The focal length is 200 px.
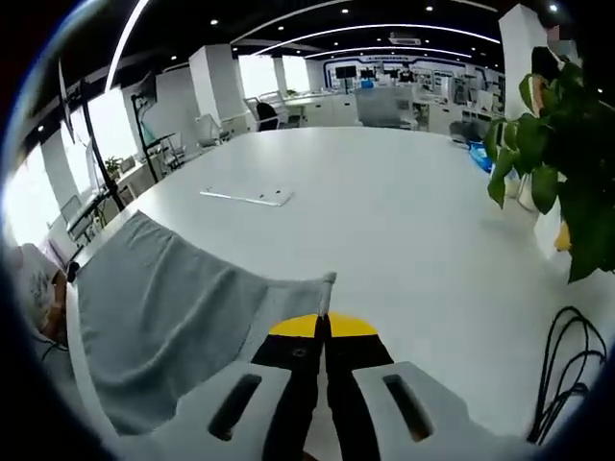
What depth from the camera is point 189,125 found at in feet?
11.948

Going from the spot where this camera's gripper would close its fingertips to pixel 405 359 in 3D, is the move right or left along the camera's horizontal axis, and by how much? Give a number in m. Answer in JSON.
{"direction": "right", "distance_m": 0.066}

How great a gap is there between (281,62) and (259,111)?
4.547 meters

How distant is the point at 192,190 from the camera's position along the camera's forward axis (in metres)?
0.499

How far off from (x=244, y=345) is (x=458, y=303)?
0.736 ft

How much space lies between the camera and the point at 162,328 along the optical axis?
0.174m

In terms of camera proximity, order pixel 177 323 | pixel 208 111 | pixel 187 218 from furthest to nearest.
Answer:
pixel 208 111 → pixel 187 218 → pixel 177 323

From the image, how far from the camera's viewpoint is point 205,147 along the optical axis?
277.7 cm

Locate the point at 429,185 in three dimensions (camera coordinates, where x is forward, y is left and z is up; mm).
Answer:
(347, -216, 75)

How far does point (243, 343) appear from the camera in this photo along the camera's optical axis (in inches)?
6.57

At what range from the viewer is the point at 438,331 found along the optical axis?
148 millimetres

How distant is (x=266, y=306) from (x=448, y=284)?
0.202 m

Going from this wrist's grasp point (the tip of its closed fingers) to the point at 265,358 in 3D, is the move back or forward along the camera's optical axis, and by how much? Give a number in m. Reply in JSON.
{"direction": "back", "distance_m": 0.062}

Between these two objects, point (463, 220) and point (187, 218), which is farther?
point (187, 218)

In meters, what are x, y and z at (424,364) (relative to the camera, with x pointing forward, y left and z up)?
(0.128, -0.093, -0.123)

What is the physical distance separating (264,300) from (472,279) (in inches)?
9.54

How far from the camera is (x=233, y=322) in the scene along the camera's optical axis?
186mm

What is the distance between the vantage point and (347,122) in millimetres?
2270

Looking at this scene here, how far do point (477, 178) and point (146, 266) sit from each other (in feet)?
2.331

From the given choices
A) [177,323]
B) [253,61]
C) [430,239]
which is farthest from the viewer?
[253,61]

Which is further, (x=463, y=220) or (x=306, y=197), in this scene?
(x=306, y=197)

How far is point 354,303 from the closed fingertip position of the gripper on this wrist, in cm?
7.4

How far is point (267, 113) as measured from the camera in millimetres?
2271

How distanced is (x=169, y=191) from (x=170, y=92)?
4.728 metres

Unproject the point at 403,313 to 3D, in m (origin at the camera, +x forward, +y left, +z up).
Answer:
(0.173, -0.084, -0.088)

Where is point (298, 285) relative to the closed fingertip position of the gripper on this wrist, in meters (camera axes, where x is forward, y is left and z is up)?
(0.091, 0.033, -0.014)

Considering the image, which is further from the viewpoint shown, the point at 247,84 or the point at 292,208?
the point at 247,84
